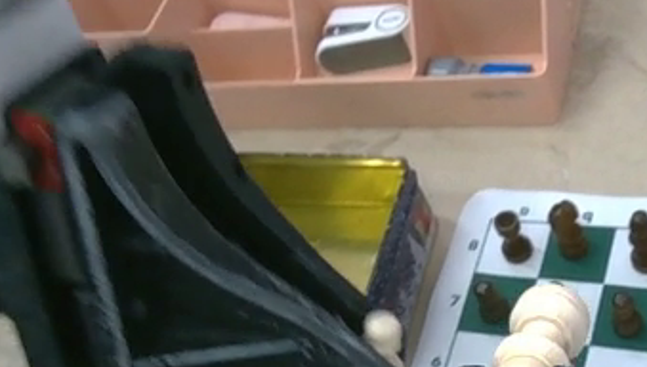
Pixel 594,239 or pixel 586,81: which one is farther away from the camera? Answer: pixel 586,81
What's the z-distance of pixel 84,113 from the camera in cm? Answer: roughly 22.5 centimetres
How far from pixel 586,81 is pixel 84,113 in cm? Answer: roughly 36.5 centimetres
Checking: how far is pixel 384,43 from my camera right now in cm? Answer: roughly 53.4 centimetres
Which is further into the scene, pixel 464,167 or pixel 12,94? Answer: pixel 464,167
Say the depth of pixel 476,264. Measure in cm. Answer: roughly 45.8 centimetres
